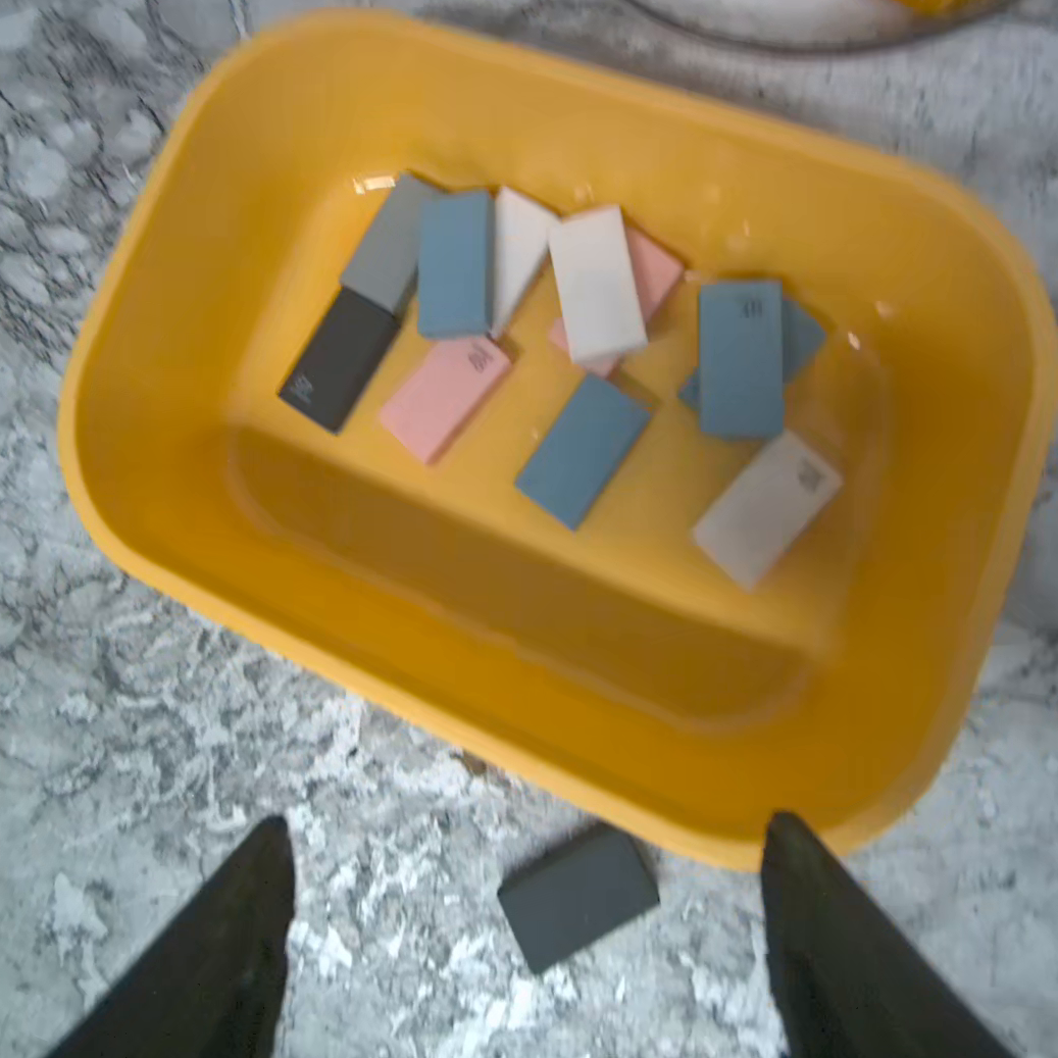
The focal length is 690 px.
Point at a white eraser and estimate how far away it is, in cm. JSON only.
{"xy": [782, 491], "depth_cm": 21.4}
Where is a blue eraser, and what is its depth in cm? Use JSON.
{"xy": [598, 426], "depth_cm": 22.5}
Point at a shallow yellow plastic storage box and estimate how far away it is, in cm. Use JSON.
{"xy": [687, 703], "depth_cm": 21.8}
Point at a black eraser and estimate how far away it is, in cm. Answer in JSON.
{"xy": [585, 890], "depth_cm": 20.9}
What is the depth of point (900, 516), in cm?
20.5
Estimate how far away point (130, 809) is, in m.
0.242
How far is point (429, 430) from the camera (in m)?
0.234
